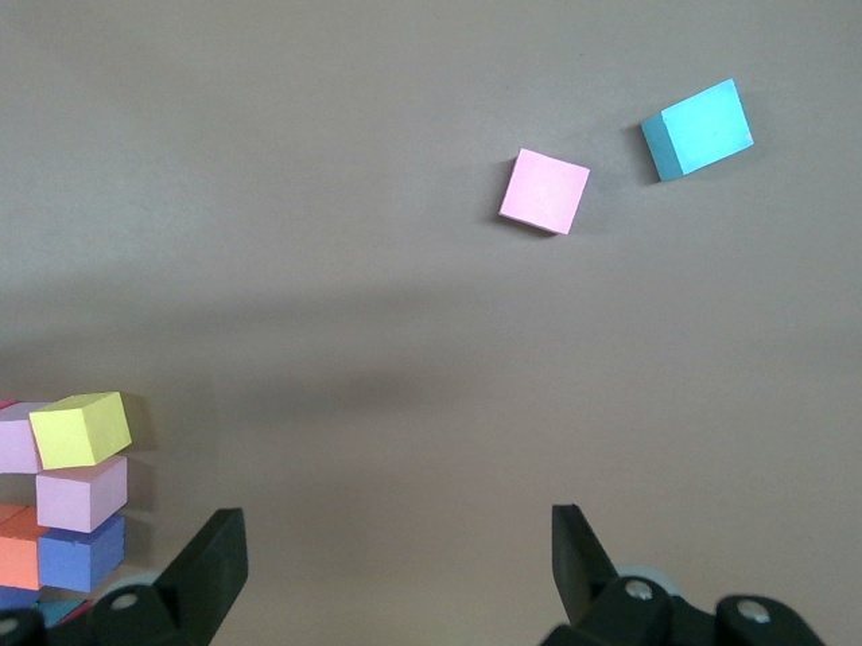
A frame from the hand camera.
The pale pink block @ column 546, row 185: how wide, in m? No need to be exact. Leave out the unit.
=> 0.06
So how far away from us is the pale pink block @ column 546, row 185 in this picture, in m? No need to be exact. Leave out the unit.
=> 0.45
